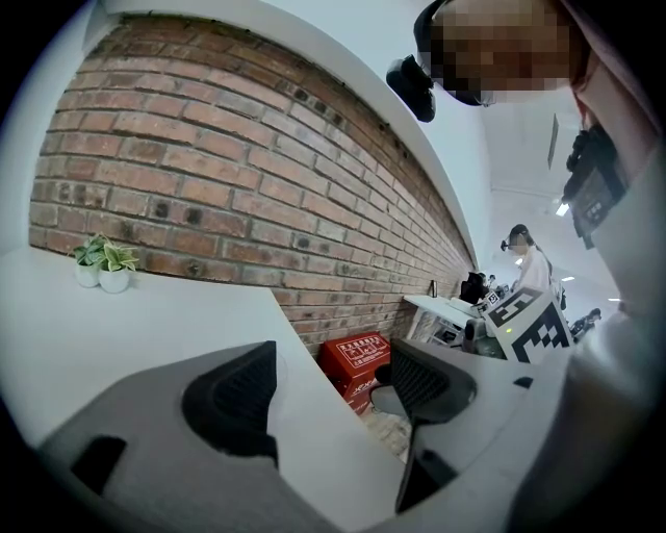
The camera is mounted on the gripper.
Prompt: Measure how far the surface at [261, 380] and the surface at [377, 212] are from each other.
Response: distance from the surface at [261, 380] to the surface at [377, 212] is roughly 0.635 meters

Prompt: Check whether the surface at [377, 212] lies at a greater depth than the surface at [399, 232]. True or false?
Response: False.

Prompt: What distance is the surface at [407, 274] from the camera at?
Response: The z-distance from the camera to the surface at [407, 274] is 0.894 meters.

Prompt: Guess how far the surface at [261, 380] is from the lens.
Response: From the lens, the surface at [261, 380] is about 0.070 meters away.

